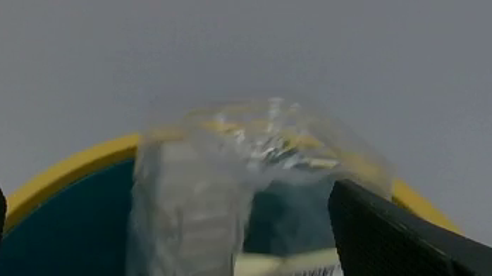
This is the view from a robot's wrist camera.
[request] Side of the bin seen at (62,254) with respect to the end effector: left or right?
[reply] Left
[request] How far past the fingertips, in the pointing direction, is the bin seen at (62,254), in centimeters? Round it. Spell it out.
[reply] Four centimetres
